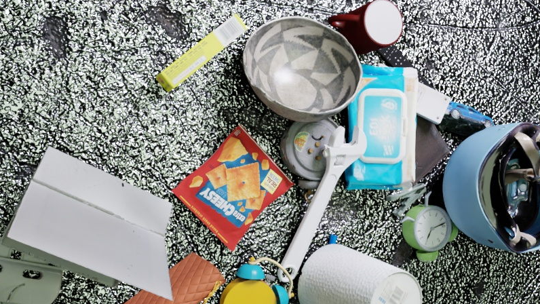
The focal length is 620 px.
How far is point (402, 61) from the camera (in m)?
1.072
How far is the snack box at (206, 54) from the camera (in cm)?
90.8
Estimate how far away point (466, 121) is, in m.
1.083
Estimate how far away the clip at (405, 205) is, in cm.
108.6
